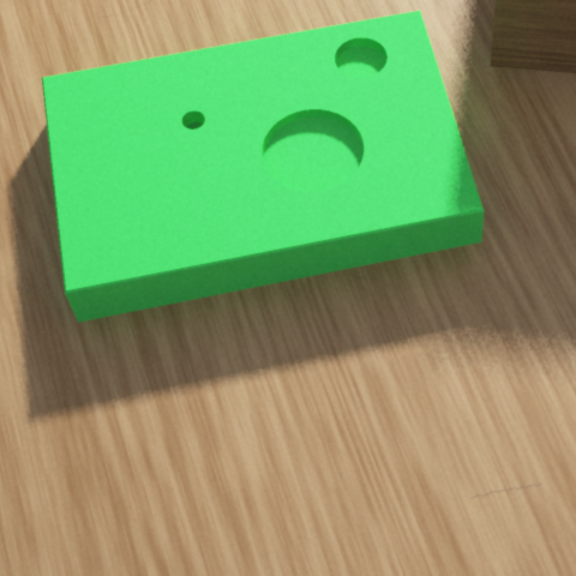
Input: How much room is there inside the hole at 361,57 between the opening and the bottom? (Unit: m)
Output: 0.003
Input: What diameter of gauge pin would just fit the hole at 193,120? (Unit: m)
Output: 0.006
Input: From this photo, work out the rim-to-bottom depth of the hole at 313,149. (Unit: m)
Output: 0.003
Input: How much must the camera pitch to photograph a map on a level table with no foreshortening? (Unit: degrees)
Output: 31
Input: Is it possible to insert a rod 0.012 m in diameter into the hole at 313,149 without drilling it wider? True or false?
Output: true
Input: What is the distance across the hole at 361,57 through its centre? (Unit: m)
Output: 0.014
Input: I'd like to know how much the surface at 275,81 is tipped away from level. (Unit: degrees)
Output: 0
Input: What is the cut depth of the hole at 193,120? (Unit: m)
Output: 0.005
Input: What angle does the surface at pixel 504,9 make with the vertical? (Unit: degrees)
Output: 0
